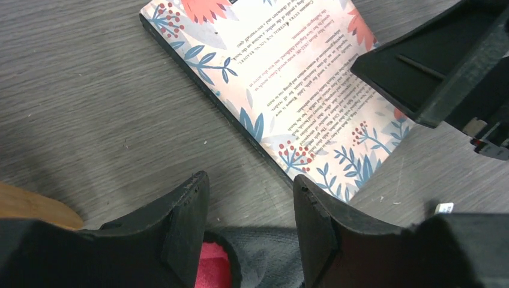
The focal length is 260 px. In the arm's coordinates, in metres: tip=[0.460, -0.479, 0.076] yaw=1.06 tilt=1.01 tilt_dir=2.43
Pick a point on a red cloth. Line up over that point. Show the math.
Red cloth: at (214, 274)
Where the gripper would land: (231, 175)
Gap right in the image ≈ -0.014 m
Gap up in the image ≈ -0.065 m
Image right, in the arm's axes = (cos(yaw), sin(yaw)) = (cos(1.06), sin(1.06)) = (0.489, 0.872)
Image up, in the arm's axes = (-sin(yaw), cos(yaw)) = (-0.872, 0.489)
Move = gap right × image right + gap up × image up = -0.014 × (0.489, 0.872) + (-0.065) × (-0.872, 0.489) = (0.050, -0.044) m
Target = tip + move = (0.460, -0.479) + (0.050, -0.044) = (0.510, -0.523) m
Distance to move = √(0.050² + (-0.044)²) = 0.067 m
Lined up before moving (within 0.02 m)? 0.067 ≥ 0.02, so no
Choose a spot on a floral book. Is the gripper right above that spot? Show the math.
Floral book: at (268, 52)
Where the gripper would land: (231, 175)
Gap right in the image ≈ 0.017 m
Gap up in the image ≈ 0.085 m
Image right, in the arm's axes = (cos(yaw), sin(yaw)) = (cos(1.06), sin(1.06)) = (0.489, 0.872)
Image up, in the arm's axes = (-sin(yaw), cos(yaw)) = (-0.872, 0.489)
Move = gap right × image right + gap up × image up = 0.017 × (0.489, 0.872) + 0.085 × (-0.872, 0.489) = (-0.066, 0.056) m
Target = tip + move = (0.460, -0.479) + (-0.066, 0.056) = (0.394, -0.423) m
Distance to move = √((-0.066)² + 0.056²) = 0.087 m
Lined up (within 0.02 m)? 0.087 ≥ 0.02, so no
